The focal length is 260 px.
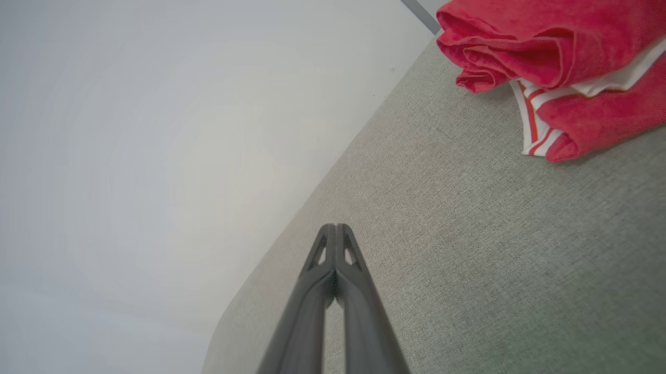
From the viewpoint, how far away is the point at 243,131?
0.596 metres

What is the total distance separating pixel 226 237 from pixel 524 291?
0.738 meters

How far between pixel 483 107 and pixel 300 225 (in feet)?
1.025

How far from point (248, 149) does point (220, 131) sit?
0.072 meters

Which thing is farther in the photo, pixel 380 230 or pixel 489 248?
pixel 380 230

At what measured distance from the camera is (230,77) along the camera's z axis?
1.748 ft

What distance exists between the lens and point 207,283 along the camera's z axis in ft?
2.673

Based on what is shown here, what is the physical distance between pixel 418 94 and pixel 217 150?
18.89 inches

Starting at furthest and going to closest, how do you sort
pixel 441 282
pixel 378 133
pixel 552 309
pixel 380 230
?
pixel 378 133 > pixel 380 230 > pixel 441 282 > pixel 552 309

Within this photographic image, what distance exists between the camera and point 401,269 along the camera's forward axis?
8.04 inches

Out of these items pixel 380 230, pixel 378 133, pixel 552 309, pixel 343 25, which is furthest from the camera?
pixel 343 25

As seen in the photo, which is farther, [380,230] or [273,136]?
[273,136]

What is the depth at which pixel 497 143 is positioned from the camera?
18.3cm

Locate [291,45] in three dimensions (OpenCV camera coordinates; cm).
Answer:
(-8.6, -33.0, 52.1)

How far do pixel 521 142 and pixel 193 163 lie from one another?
2.106 feet

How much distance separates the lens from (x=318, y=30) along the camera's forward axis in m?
0.513

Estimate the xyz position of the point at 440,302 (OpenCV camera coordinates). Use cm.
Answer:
(7.1, 6.3, 16.8)

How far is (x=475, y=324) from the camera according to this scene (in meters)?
0.146

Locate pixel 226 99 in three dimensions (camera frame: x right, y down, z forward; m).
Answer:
(-0.233, -0.233, 0.554)

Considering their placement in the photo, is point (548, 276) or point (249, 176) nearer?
point (548, 276)

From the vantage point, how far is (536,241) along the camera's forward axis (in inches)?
5.46

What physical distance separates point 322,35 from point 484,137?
459 mm

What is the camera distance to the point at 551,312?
4.79 inches
